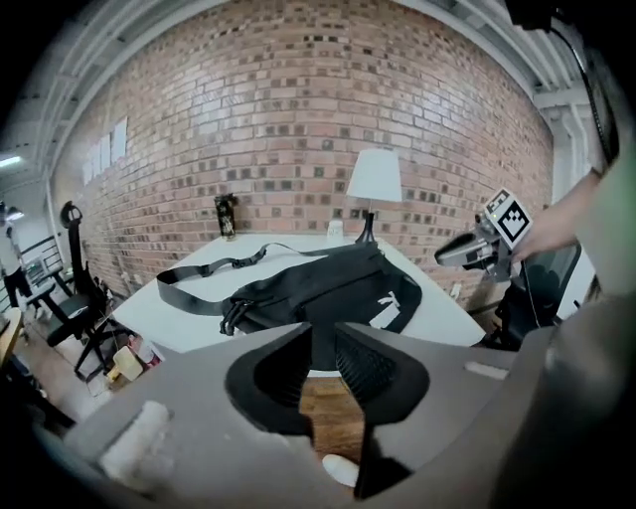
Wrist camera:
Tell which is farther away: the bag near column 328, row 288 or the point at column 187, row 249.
point at column 187, row 249
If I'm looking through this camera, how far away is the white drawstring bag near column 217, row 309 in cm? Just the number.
not in view
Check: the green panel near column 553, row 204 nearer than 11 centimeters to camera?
not found
